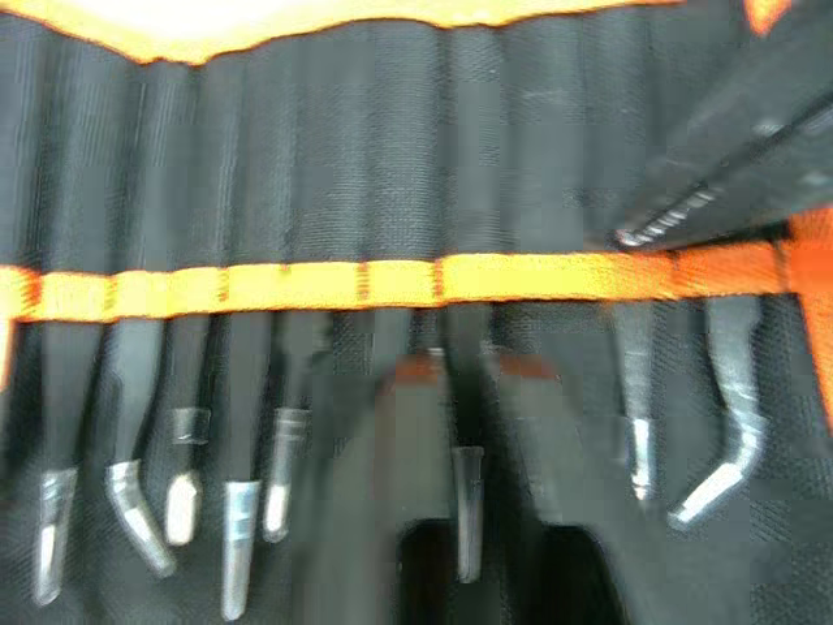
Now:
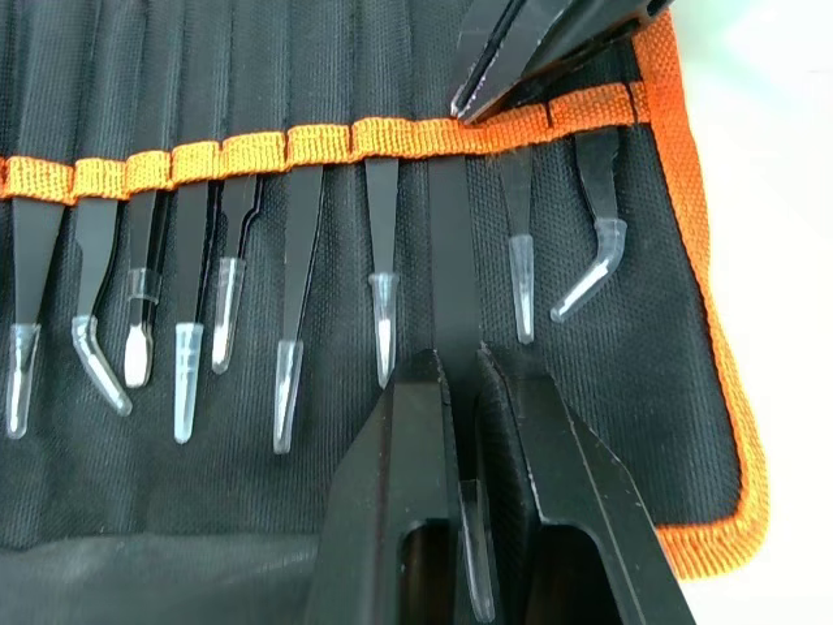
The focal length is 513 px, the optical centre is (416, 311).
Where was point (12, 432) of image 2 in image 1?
[41, 597]
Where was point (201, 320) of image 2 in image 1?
[255, 477]
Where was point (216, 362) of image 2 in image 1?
[271, 530]
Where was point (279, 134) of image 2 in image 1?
[353, 265]
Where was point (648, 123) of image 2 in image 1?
[797, 292]
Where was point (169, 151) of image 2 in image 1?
[223, 268]
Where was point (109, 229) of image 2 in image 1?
[152, 356]
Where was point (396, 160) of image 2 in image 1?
[488, 306]
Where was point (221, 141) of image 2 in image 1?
[284, 264]
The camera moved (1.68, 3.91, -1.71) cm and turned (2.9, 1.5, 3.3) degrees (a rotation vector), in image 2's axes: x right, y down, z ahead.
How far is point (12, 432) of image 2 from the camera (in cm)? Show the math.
Same point in image 1: (41, 597)
Lens distortion: too large to triangulate
Estimated depth ≈ 11.3 cm
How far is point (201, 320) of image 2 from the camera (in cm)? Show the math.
Same point in image 1: (255, 477)
Lens distortion: small
Corrected for the turn = (255, 477) rotated by (-2.9, -1.5, -3.3) degrees = (248, 517)
Disparity in y = 517 - 320 = 197 px
Pixels from centre = 517 - 311 = 206 px
Depth = (focal length · move down - pixels from centre · move ahead) / disparity = (513 · 3.91 - 206 · (-1.71)) / 197 = (2005.83 - (-352.26)) / 197 = 2358.09 / 197 = 12.0 cm
